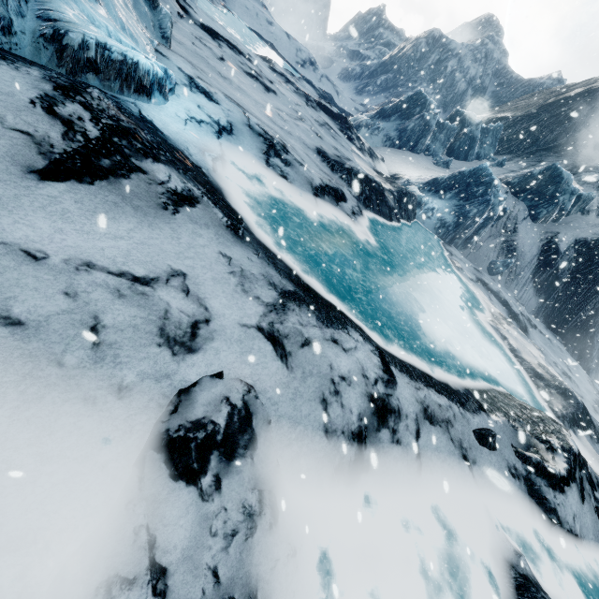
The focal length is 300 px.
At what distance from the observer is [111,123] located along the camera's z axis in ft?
14.2

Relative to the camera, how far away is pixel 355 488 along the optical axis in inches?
155

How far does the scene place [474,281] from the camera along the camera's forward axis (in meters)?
20.0

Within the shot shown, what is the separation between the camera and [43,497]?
2248mm

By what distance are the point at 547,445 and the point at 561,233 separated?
28.8 m

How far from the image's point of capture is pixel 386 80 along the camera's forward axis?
67562 mm

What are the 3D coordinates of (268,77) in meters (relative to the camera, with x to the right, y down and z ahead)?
(-1.92, -13.63, 18.36)

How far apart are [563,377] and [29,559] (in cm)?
2298

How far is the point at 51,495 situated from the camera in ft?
7.47

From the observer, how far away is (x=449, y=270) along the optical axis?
18719mm

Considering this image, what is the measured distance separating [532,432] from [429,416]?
4201 mm

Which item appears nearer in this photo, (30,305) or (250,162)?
(30,305)

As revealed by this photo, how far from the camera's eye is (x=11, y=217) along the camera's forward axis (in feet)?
9.71

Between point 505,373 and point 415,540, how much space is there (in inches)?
413

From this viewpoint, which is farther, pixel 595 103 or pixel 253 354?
pixel 595 103

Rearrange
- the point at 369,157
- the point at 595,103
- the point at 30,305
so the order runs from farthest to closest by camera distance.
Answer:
the point at 595,103, the point at 369,157, the point at 30,305

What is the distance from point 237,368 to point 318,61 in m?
88.8

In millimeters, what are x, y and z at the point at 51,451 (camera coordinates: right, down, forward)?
(-1986, 1220, 2402)

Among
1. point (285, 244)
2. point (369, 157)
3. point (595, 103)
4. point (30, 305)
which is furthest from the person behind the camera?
point (595, 103)

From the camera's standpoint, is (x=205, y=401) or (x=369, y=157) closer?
(x=205, y=401)

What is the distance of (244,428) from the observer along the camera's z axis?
3281 millimetres

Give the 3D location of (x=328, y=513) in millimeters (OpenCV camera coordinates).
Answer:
(349, 2533, 3547)

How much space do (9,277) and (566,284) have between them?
35620mm
